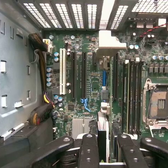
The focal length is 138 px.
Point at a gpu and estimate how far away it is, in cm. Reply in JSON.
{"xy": [103, 134], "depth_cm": 12.7}
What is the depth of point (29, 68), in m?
0.214
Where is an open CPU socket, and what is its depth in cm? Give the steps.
Pixel: (161, 103)
Endpoints: (161, 83), (161, 127)
Apparent size = 127 − 83 = 44 px
True size ≈ 8.7 cm
Distance = focal length × true size / apparent size = 138 × 8.7 / 44 = 27.3 cm
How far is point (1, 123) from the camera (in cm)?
14.7
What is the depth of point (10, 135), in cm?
15.6
